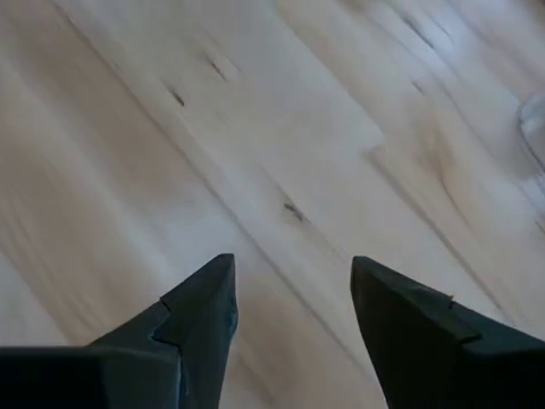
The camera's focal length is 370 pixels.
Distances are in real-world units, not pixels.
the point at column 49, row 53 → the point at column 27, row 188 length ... 64 millimetres.
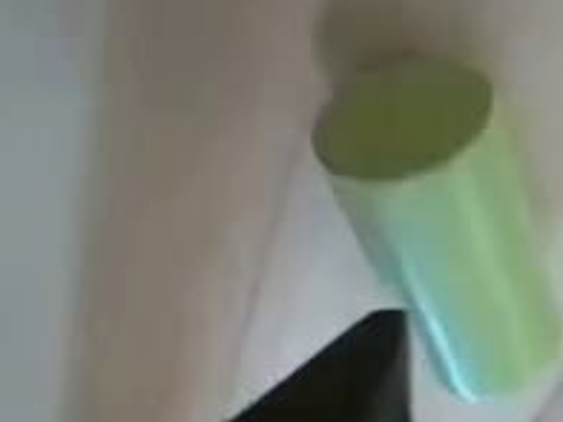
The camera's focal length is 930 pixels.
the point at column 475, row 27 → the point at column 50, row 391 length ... 130 millimetres.
